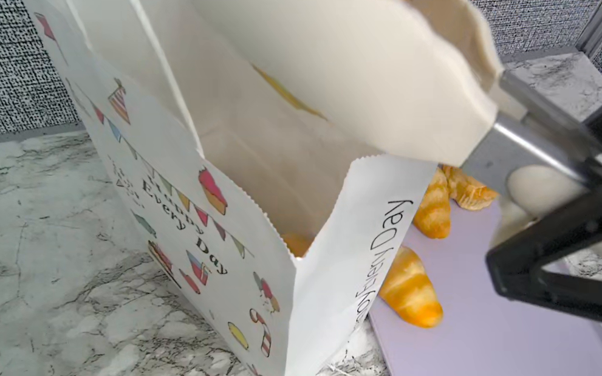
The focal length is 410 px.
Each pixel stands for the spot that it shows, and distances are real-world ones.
I want to know how far the spot at (x=68, y=342) is from the spot at (x=417, y=349). A rough figure will do.

13 in

Which sits in front relative to the camera, the spot at (x=417, y=349) or the spot at (x=19, y=211)?

the spot at (x=417, y=349)

Find the depth of the spot at (x=70, y=70). A rough figure will do.

10 in

quick q: the spot at (x=557, y=232) under 1.7 in from the cam? (Y/N)

N

Could you estimate how far the spot at (x=68, y=342) is from the camera? A rough figure will do.

15 in

What's the camera's distance to the spot at (x=51, y=162)? A rough figure will do.

20 in

Estimate depth: the spot at (x=65, y=175). A rough figure will do.

20 in

How far is the spot at (x=19, y=211) away from the spot at (x=70, y=70)? A rough figure will do.

11 in

